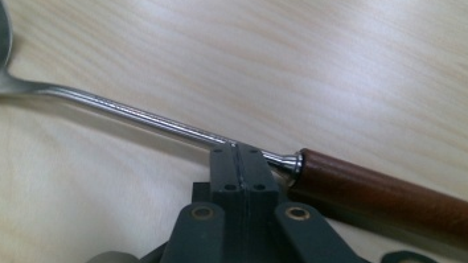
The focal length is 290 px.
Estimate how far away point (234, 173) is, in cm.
8.1
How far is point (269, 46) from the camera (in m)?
0.157
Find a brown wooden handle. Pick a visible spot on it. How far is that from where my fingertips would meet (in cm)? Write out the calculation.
Where the fingertips would meet: at (231, 165), depth ~ 11.2 cm
Brown wooden handle: at (344, 187), depth ~ 10.7 cm
Ahead = object depth - fingertip depth = 10.7 - 11.2 = -0.5 cm
Right of the fingertips ~ 4.2 cm
Down from the fingertips ~ 0.8 cm
Total distance = sqrt(ahead**2 + right**2 + down**2) = sqrt((-0.5)**2 + 4.2**2 + 0.8**2) = 4.3 cm
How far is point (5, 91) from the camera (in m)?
0.120
